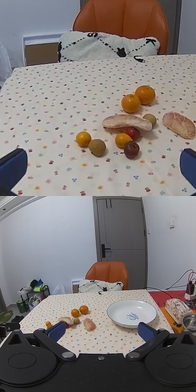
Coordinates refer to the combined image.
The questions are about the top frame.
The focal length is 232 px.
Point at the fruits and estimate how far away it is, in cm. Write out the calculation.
Position in the image: (129, 124)
Edge pixels: (103, 120), (151, 123)
Apparent span = √((151 - 103)² + (123 - 120)²) = 48 px
Physical span ≈ 8.8 cm
Depth = focal length × physical span / apparent span = 232 × 8.8 / 48 = 42.5 cm
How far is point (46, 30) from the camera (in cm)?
184.3
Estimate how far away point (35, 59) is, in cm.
182.0
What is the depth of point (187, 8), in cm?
182.3
